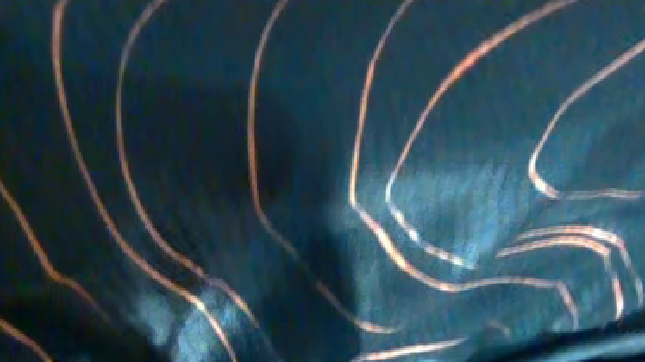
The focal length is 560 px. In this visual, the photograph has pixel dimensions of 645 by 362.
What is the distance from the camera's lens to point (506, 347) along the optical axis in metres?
0.125

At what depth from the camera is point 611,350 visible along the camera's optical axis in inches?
5.28

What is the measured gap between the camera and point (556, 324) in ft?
0.418

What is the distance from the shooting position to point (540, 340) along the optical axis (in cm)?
12.8

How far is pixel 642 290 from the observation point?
0.131 meters

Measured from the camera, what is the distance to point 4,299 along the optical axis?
0.071 meters

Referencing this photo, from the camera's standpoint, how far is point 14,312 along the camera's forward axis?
0.072 m

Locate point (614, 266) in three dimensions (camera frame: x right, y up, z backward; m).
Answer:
(0.061, -0.018, -0.124)

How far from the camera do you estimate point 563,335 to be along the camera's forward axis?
130mm

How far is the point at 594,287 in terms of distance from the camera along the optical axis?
12.5cm
